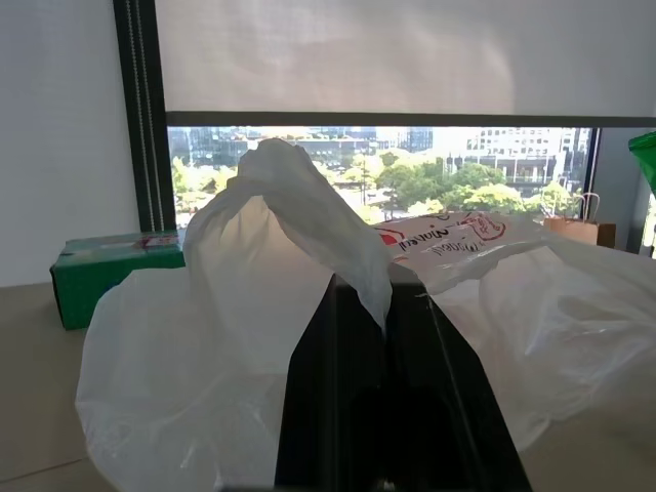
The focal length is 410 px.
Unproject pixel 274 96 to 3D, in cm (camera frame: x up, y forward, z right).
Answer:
(28.5, 75.2, -9.9)

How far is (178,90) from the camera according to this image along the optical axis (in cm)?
69.2

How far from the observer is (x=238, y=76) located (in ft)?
2.383

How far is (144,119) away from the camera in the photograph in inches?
26.51

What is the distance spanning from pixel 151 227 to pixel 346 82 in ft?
1.516

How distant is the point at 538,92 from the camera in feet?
3.005

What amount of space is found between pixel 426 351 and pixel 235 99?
0.745 meters

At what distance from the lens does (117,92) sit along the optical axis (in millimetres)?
647

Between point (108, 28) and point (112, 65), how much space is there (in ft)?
0.173

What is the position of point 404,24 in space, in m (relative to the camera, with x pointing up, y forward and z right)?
(0.456, 0.809, 0.154)

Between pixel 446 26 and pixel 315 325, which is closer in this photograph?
pixel 315 325

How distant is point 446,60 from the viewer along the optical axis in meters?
0.845

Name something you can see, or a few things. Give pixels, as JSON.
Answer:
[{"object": "bag", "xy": [297, 214]}]

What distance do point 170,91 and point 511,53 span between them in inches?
28.12

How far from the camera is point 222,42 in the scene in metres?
0.709

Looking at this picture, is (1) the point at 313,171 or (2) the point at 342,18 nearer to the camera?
(1) the point at 313,171

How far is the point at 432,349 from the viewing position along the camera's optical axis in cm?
6.5

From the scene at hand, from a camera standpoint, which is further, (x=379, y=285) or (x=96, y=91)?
(x=96, y=91)
